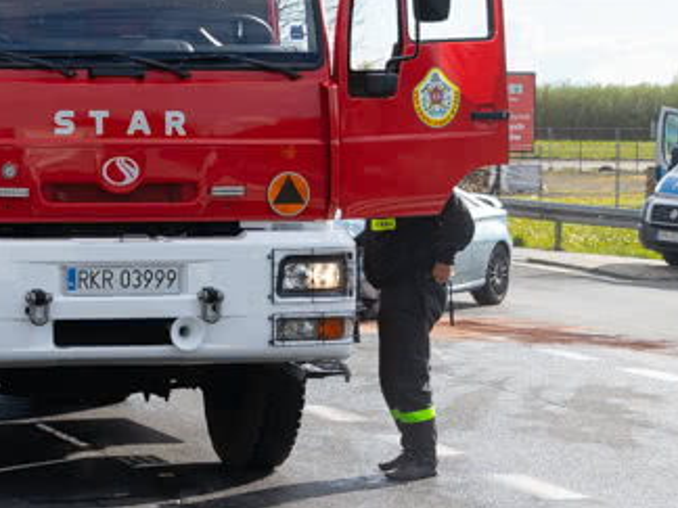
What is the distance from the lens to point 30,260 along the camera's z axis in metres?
8.40

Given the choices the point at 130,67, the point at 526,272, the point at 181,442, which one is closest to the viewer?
the point at 130,67

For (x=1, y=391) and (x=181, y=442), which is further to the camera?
(x=181, y=442)

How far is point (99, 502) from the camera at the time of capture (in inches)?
358

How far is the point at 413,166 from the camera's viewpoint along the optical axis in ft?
30.3

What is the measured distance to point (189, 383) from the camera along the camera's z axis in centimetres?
932

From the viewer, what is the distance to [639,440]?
36.2ft

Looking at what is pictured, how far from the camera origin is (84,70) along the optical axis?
8558 millimetres

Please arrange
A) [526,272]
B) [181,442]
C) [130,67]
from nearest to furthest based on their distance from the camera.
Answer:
[130,67]
[181,442]
[526,272]

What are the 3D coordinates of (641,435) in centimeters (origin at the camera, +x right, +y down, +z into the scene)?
(167, 101, 1119)

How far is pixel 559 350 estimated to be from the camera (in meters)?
16.1

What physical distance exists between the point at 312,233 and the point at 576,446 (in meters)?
2.67

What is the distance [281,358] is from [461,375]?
5504 mm

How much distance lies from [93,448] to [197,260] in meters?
2.47

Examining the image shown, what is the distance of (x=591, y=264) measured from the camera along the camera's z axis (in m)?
29.2

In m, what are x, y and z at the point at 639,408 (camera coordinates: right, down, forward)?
(1.84, 0.95, 12.38)

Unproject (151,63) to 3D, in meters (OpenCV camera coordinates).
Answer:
(-0.81, -0.83, 8.65)

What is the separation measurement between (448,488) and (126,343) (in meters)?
1.82

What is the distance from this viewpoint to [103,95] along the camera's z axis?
852 centimetres

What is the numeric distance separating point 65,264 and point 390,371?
2.07m

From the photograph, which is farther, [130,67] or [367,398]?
[367,398]

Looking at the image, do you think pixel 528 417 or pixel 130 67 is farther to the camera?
pixel 528 417

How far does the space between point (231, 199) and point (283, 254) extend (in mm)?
329
